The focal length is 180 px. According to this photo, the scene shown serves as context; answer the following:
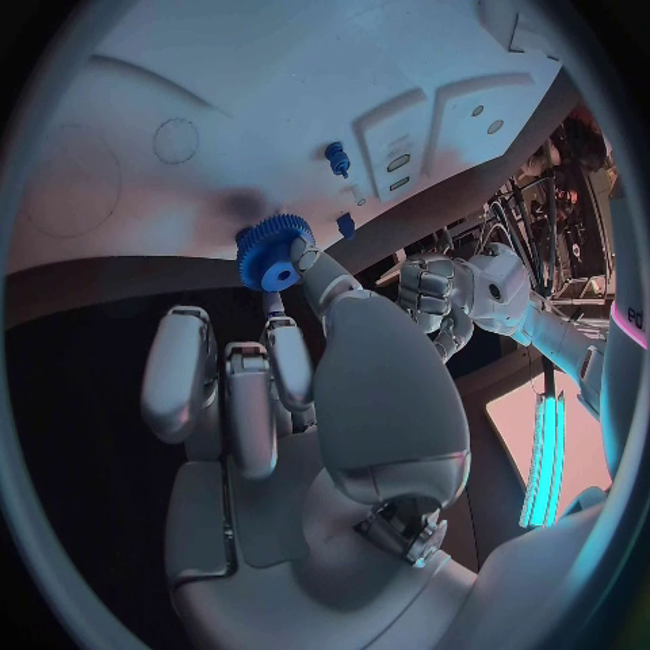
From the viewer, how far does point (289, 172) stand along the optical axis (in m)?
0.11

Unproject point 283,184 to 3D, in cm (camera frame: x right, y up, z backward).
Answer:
(-2.8, 8.6, -12.3)

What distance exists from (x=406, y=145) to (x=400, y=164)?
23mm

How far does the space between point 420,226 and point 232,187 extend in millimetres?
446

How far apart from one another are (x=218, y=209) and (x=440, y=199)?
0.36m

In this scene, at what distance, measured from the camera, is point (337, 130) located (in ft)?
0.31

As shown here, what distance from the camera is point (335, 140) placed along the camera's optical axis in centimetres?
10.0

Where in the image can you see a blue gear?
[275, 252]

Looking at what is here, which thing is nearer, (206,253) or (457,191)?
(206,253)

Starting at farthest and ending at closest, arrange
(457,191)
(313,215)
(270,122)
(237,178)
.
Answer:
1. (457,191)
2. (313,215)
3. (237,178)
4. (270,122)

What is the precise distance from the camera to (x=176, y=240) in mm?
113

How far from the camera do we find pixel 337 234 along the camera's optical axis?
25.7 centimetres

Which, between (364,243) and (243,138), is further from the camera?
(364,243)

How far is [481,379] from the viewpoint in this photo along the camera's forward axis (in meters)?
2.07

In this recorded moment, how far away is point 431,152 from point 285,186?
145 millimetres

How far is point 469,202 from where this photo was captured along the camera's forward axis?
324 millimetres

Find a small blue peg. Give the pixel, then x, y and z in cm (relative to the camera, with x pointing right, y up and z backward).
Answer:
(336,159), at (1.1, 9.0, -10.5)

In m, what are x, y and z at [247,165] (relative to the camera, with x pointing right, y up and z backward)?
(-0.045, 0.079, -0.092)

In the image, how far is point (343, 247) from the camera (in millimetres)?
332
